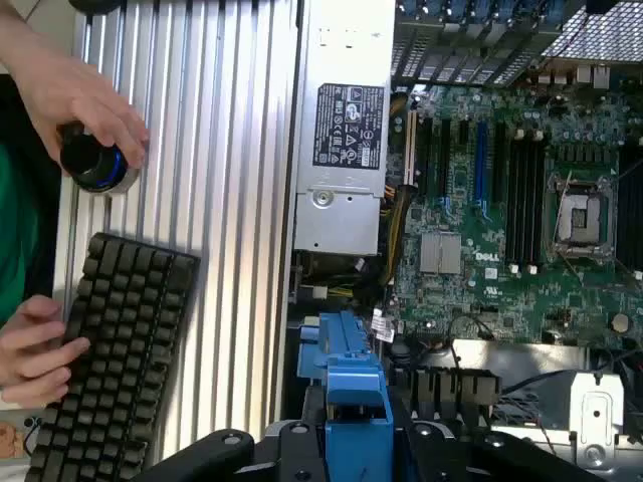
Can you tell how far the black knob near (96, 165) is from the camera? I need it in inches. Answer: 17 in
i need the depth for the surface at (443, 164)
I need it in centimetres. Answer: 44 cm
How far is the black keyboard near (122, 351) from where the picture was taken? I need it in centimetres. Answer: 42 cm
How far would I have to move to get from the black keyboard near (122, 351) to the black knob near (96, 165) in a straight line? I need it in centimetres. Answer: 20 cm
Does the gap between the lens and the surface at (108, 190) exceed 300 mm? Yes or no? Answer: yes
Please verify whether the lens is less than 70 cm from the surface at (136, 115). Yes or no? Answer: yes
